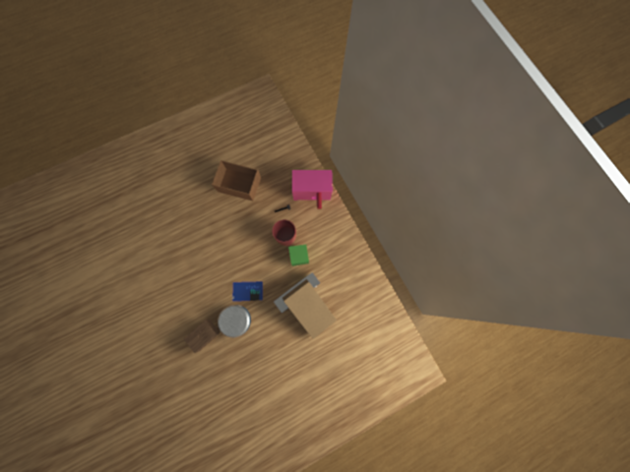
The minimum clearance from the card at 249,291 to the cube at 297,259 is 96 millimetres.
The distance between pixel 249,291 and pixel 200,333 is 166 millimetres.
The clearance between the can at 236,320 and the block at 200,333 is 10 millimetres.
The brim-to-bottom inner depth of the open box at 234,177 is 57 millimetres.
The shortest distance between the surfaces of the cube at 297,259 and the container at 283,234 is 10 millimetres.
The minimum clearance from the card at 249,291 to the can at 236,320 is 11 millimetres.
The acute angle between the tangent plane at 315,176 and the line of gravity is 90°.
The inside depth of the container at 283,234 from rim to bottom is 69 millimetres.
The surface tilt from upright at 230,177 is 90°.
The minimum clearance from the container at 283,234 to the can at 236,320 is 203 millimetres.
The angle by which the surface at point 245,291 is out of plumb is 90°.
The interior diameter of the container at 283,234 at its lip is 62 millimetres.
